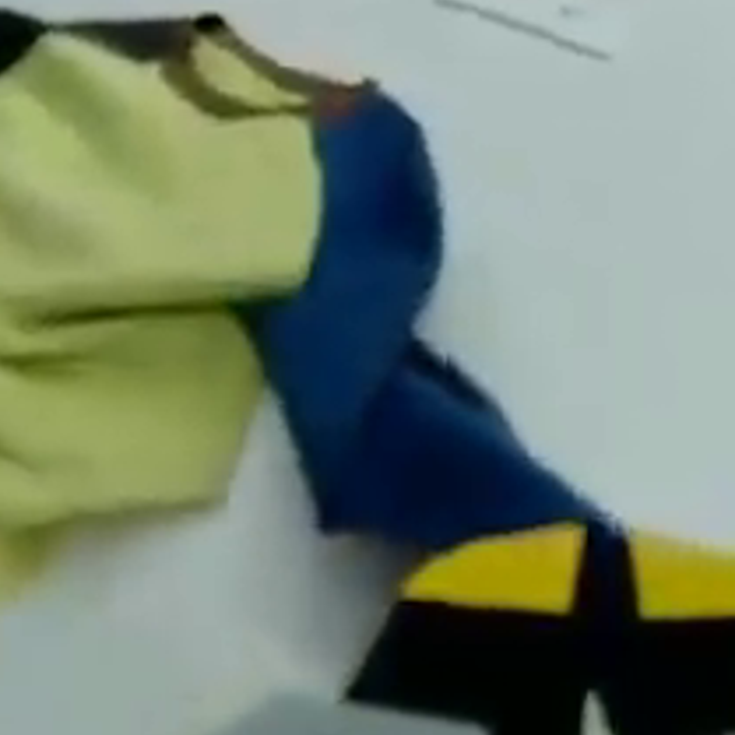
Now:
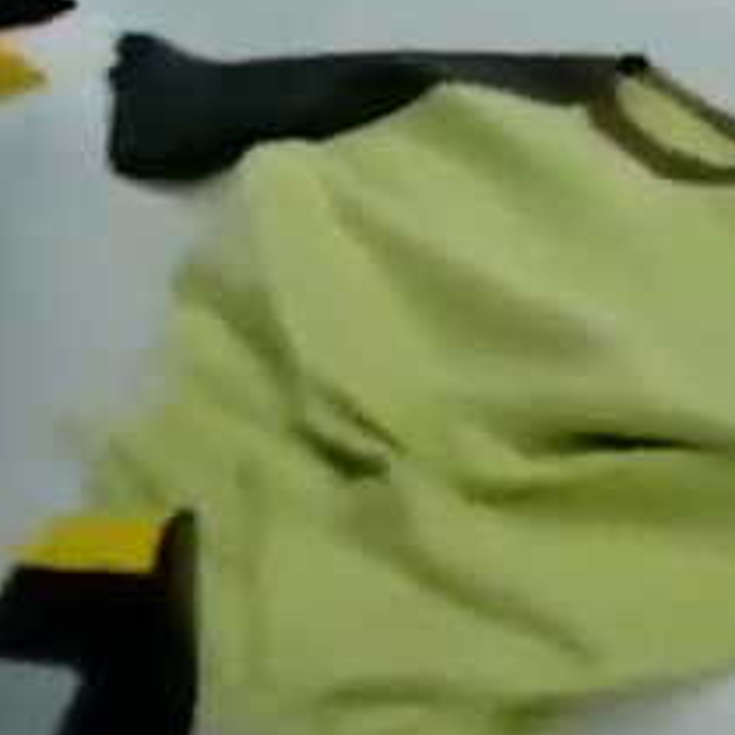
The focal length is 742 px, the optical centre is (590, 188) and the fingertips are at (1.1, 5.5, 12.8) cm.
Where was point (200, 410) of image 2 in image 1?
out of view
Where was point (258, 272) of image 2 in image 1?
out of view
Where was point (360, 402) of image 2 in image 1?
out of view
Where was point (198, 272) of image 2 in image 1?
out of view
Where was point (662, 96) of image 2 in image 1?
[228, 52]
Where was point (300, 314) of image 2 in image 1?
out of view
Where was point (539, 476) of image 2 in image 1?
[40, 345]
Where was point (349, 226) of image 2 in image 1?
out of view
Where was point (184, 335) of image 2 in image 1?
out of view
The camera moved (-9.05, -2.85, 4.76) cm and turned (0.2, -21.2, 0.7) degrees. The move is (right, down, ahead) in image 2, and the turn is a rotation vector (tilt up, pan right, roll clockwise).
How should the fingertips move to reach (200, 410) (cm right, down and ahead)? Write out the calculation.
Same point in image 1: out of view, so can't triangulate
Depth by eye ≈ 24.8 cm
Right of the camera ≈ -15.0 cm
Down from the camera ≈ 8.6 cm
Offset = (right, down, depth) - fingertips = (-15.0, 8.6, 24.8) - (1.1, 5.5, 12.8) = (-16.1, 3.1, 12.0) cm
Would closing now pinch that exact spot? no
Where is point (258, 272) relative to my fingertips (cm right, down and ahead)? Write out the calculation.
Same point in image 1: out of view, so can't triangulate
Depth by eye ≈ 25.4 cm
Right of the camera ≈ -12.3 cm
Down from the camera ≈ 3.1 cm
Offset = (right, down, depth) - fingertips = (-12.3, 3.1, 25.4) - (1.1, 5.5, 12.8) = (-13.4, -2.4, 12.6) cm
Would closing now pinch that exact spot? no
